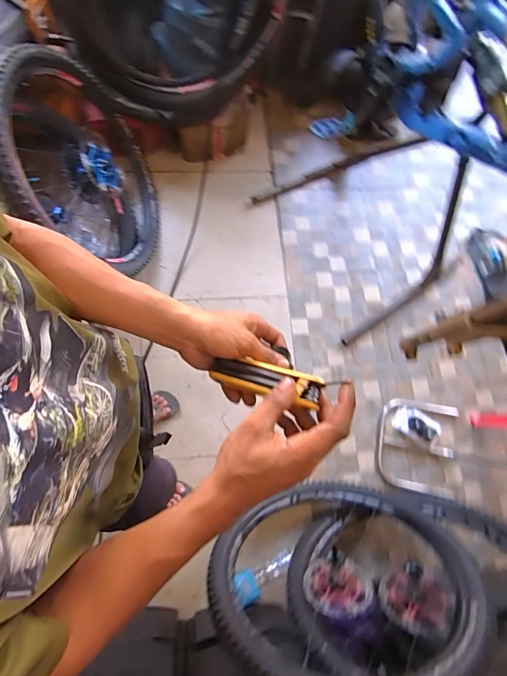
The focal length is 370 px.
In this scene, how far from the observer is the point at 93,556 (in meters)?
0.367

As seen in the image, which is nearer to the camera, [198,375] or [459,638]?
[459,638]

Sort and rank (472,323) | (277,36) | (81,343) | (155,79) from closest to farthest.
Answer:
(81,343) → (472,323) → (155,79) → (277,36)

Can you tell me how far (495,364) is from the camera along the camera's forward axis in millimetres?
1655

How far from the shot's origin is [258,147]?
1615 millimetres

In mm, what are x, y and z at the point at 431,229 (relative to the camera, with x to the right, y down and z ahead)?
(773, -480, 1689)

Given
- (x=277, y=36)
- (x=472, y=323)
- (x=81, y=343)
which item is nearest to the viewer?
(x=81, y=343)

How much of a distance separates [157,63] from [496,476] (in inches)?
86.79

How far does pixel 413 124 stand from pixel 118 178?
0.922 m

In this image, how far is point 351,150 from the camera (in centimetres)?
172.9

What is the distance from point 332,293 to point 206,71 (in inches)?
38.56

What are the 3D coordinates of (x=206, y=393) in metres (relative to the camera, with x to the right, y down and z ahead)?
(-0.180, 0.202, 1.383)

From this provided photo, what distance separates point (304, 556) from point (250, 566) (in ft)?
0.660

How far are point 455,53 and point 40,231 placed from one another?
0.917m

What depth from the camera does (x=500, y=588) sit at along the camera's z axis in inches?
54.03

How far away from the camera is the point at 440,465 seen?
1544mm

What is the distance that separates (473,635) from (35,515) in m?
0.961

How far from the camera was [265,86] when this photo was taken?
165.9cm

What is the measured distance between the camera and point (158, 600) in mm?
1249

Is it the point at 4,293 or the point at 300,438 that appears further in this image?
the point at 300,438

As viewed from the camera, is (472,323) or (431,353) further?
(431,353)

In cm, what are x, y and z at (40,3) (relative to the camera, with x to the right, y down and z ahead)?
(-66.0, -103.9, 105.5)

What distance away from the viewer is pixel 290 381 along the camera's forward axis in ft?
1.281
